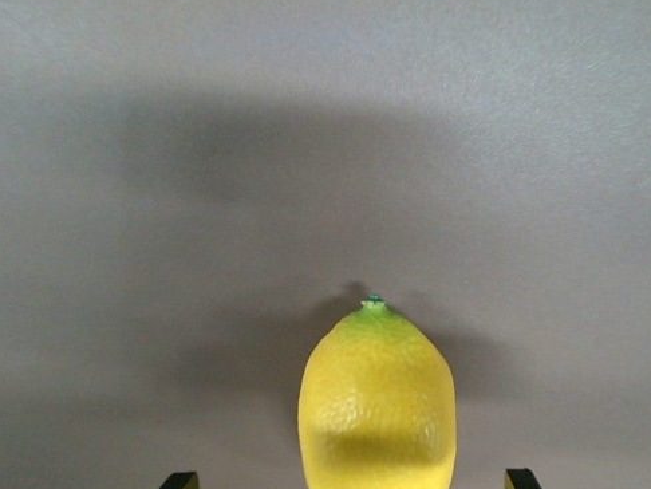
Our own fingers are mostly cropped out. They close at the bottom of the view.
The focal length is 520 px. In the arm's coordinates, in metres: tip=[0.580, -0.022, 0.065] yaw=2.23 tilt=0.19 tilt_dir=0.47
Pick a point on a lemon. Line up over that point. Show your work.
Lemon: at (377, 402)
Going straight down, the gripper lands at: (355, 463)
Gap right in the picture ≈ 0.007 m
Gap up in the picture ≈ 0.021 m
Picture right, in the arm's axes = (cos(yaw), sin(yaw)) = (cos(2.23), sin(2.23)) = (-0.612, 0.790)
Picture up, in the arm's axes = (-sin(yaw), cos(yaw)) = (-0.790, -0.612)
Move = gap right * picture right + gap up * picture up = 0.007 * (-0.612, 0.790) + 0.021 * (-0.790, -0.612) = (-0.021, -0.007) m
Target = tip + move = (0.580, -0.022) + (-0.021, -0.007) = (0.559, -0.029) m
Length of the move = sqrt((-0.021)^2 + (-0.007)^2) = 0.022 m
Lined up before moving (within 0.02 m)? 0.022 >= 0.02, so no
